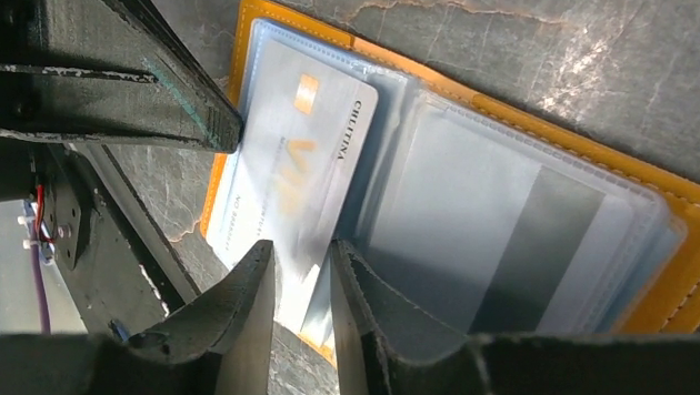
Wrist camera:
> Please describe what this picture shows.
A black gripper is positioned over an open orange card holder with clear sleeves and pale cards, which rests on a grey, cracked-looking surface.
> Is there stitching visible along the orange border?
Yes, there is.
> I want the depth gap: how far behind point (x=675, y=192) is point (x=159, y=310)? Answer in a sentence.
It's 16.3 centimetres deeper.
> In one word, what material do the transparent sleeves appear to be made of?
Plastic
> In this photo, does the pale credit card near (x=305, y=163) lie less than 21 centimetres from the point the shot was taken from? Yes or no?
Yes
> Please report the distance between the lens and point (x=543, y=226). Answer in a sentence.
That's 11.0 centimetres.
